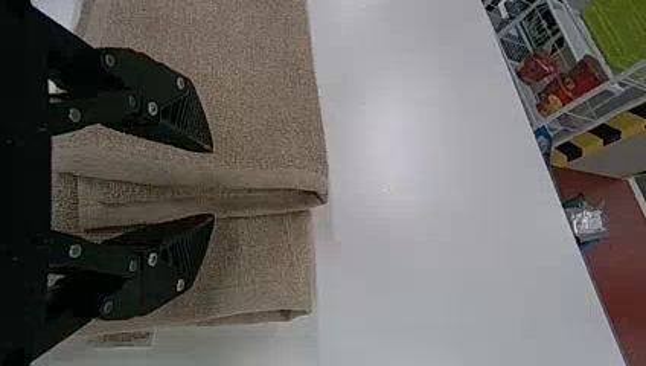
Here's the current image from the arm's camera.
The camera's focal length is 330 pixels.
I want to know how far the surface at [544, 112] is from the camera. Answer in m.
Answer: 1.357 m
Seen from the camera, which is farther off, the surface at [294, 331] or the surface at [361, 112]?
Answer: the surface at [361, 112]
From the camera, how far is the surface at [211, 269] in m?
Answer: 0.201 m
Let me check the distance from the surface at [232, 112] to the surface at [626, 104]. Answer in m.
Answer: 1.629 m
Can you tell how far the surface at [381, 322] is from the camera in m?
Answer: 0.240 m
the camera and the surface at [232, 112] more than 0.1 m apart?
Answer: yes
So how far away from us is the surface at [626, 104] in this picture in m?
Answer: 1.275 m
